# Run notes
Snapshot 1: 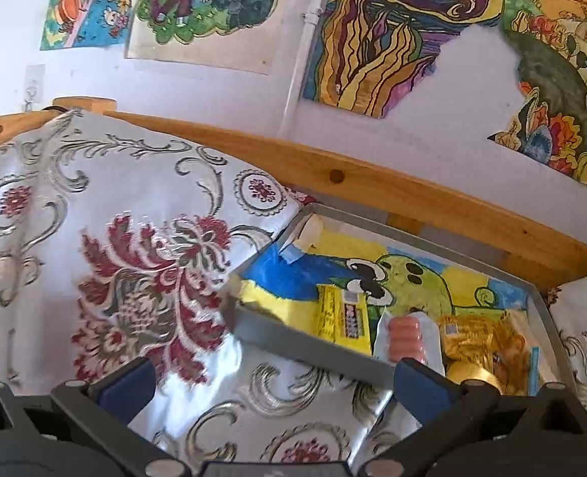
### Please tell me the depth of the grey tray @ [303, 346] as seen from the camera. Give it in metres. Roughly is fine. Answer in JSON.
{"result_m": 0.30}

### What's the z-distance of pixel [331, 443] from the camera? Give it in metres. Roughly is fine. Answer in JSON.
{"result_m": 0.25}

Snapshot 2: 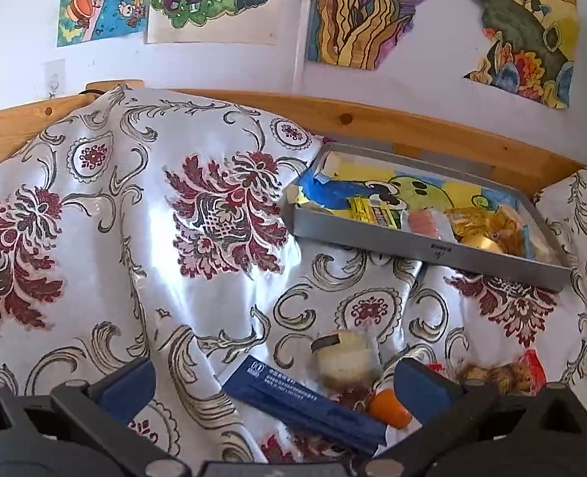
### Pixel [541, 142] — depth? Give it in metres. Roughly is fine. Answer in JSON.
{"result_m": 0.60}

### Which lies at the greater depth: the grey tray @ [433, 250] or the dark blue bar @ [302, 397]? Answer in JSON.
{"result": "grey tray"}

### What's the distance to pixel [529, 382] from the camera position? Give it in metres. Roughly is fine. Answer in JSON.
{"result_m": 0.29}

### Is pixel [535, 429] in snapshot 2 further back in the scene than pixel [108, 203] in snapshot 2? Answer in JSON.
{"result": false}

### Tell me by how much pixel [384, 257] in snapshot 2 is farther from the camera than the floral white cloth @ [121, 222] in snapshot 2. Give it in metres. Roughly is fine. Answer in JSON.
{"result_m": 0.10}

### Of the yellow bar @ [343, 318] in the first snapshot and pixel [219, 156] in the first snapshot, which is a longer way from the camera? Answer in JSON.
{"result": "pixel [219, 156] in the first snapshot"}

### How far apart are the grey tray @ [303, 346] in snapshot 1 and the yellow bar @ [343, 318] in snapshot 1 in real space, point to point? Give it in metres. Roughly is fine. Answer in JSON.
{"result_m": 0.06}

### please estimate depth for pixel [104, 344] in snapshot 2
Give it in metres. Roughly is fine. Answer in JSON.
{"result_m": 0.26}

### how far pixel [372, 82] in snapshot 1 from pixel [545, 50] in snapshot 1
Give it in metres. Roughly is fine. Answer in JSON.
{"result_m": 0.29}

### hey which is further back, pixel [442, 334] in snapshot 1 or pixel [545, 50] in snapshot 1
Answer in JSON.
{"result": "pixel [545, 50] in snapshot 1"}

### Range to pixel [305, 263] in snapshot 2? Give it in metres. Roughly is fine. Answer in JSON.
{"result_m": 0.42}

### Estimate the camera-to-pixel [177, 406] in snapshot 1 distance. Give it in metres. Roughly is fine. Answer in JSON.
{"result_m": 0.26}

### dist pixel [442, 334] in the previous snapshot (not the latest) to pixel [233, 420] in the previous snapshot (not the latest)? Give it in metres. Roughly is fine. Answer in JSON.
{"result_m": 0.21}

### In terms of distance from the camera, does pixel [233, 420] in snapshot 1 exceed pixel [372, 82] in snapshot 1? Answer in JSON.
{"result": false}

